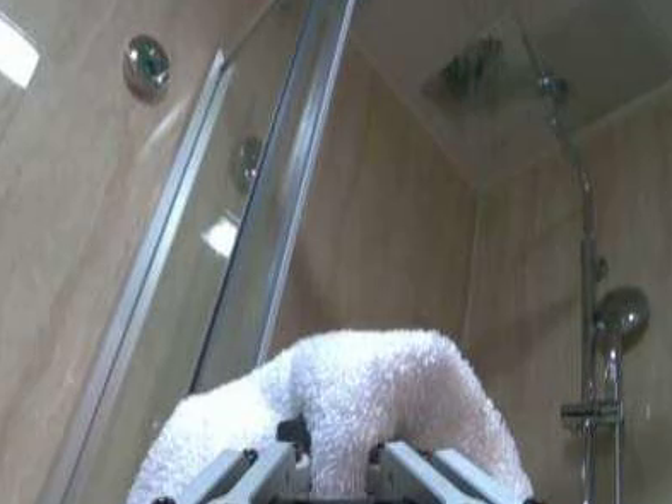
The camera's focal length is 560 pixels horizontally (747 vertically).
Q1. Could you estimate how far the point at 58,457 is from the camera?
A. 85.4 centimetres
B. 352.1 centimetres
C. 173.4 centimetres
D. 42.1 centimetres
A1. A

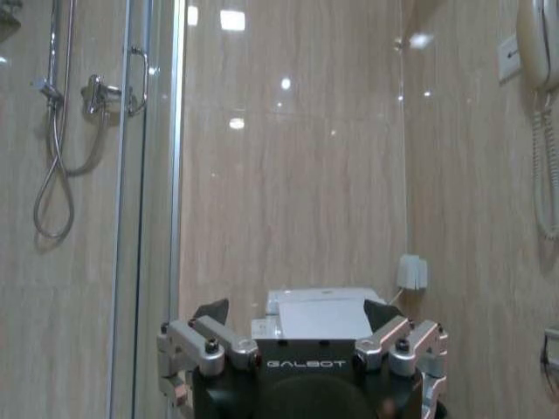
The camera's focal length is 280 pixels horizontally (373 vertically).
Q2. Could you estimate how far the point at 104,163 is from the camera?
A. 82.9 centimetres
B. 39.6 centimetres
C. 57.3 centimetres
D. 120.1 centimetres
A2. D

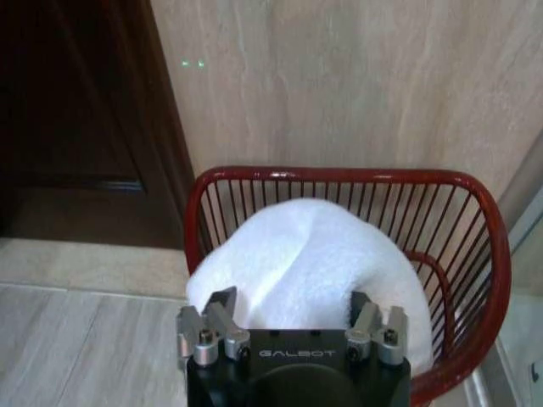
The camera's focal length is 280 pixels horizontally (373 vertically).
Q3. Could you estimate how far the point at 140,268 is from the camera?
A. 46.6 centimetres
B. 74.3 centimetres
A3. B

